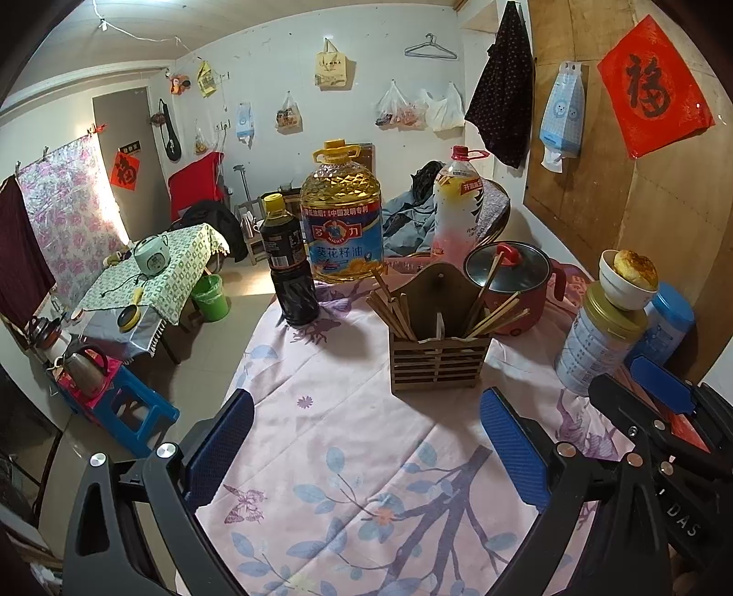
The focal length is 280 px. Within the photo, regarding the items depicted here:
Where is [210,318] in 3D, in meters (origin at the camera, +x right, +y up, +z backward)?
(-1.092, -0.047, -1.731)

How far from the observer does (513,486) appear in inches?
11.84

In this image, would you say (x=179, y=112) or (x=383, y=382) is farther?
(x=179, y=112)

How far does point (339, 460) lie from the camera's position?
361mm

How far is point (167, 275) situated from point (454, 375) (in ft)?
5.149

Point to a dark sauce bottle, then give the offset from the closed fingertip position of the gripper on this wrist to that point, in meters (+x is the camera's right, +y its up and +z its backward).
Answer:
(289, 270), offset (-0.144, 0.110, -0.368)

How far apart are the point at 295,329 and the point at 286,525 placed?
0.380 meters

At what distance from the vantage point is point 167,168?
2102 millimetres

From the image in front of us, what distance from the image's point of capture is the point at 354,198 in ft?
1.625

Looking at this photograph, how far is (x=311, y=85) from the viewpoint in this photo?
5.781 feet

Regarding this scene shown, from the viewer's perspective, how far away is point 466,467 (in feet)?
1.105

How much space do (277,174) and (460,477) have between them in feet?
8.876

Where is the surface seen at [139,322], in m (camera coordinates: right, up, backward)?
(-1.153, -0.050, -1.073)

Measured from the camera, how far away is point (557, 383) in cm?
41.5

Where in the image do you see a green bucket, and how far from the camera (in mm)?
(211, 297), 1637 mm

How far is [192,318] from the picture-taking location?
173.6 cm

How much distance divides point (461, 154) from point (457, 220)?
136 millimetres

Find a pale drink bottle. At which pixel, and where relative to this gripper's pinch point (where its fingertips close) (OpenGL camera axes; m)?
(458, 206), offset (0.176, 0.240, -0.369)

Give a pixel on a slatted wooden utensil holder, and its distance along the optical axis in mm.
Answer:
(437, 356), 389 mm

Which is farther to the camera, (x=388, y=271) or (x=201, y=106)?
(x=201, y=106)

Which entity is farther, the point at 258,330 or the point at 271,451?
the point at 258,330
